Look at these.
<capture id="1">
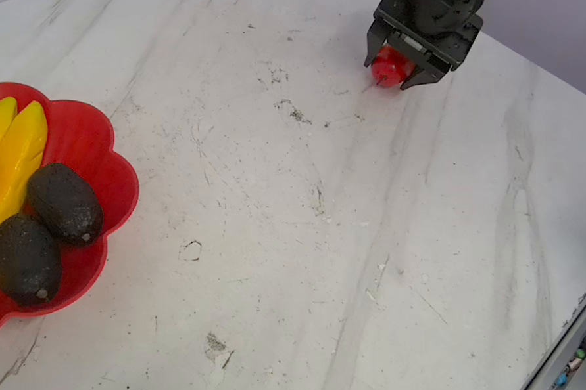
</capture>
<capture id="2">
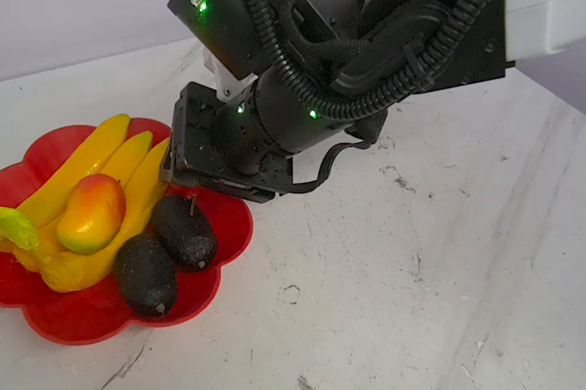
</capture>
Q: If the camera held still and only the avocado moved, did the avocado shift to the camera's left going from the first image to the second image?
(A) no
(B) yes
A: A
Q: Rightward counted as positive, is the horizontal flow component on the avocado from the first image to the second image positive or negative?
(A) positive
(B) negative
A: A
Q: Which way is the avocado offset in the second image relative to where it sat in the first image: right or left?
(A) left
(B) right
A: B
